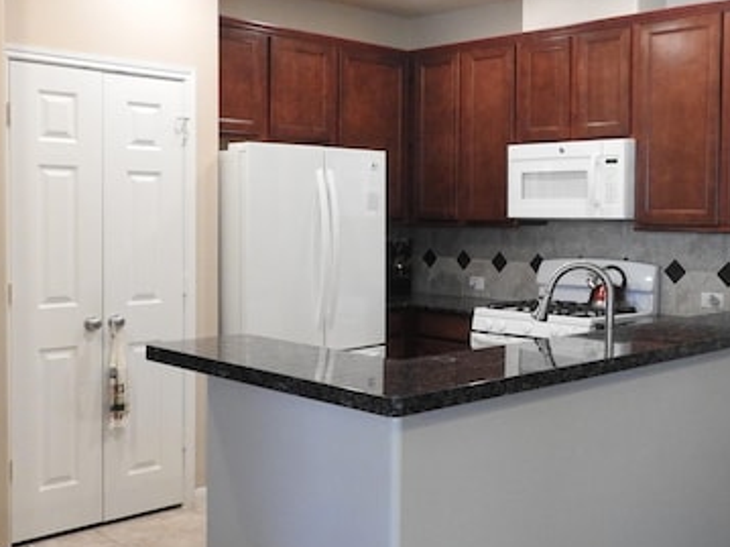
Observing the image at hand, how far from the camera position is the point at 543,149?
4.59 meters

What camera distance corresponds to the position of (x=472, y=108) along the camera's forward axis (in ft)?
16.6

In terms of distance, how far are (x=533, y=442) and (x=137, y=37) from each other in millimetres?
2824

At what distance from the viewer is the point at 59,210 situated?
152 inches

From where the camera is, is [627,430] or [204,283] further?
[204,283]

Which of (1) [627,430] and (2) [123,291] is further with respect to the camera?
(2) [123,291]

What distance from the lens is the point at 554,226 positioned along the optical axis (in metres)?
5.14

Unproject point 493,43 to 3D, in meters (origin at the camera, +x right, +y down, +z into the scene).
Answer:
(0.71, -1.28, 4.91)

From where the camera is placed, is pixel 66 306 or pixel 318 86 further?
pixel 318 86

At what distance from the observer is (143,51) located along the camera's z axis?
4077mm

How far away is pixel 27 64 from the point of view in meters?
3.74

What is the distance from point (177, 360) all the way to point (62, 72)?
2.07 m

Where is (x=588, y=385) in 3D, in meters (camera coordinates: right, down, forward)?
(0.56, 0.28, 2.22)

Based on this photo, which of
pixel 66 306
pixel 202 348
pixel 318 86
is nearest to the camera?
pixel 202 348

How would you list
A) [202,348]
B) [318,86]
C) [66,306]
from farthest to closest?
[318,86]
[66,306]
[202,348]

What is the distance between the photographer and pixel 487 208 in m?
5.04

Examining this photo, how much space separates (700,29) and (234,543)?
10.3ft

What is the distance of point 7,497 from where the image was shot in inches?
144

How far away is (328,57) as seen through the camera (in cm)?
495

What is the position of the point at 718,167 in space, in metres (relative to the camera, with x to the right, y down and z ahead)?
(1.61, -0.48, 3.98)

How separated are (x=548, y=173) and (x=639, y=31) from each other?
833 mm

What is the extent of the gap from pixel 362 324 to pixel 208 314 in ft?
2.61

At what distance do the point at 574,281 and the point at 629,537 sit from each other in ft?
8.41
